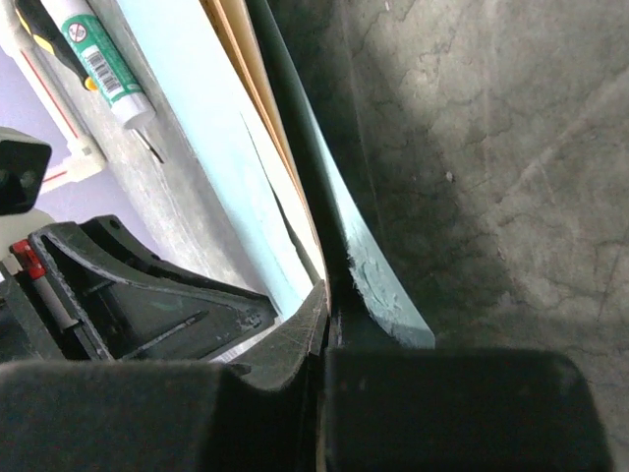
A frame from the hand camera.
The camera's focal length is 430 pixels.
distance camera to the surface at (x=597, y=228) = 6 cm
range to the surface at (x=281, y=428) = 5 cm
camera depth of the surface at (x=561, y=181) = 6 cm
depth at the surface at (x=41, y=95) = 59 cm
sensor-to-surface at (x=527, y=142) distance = 6 cm
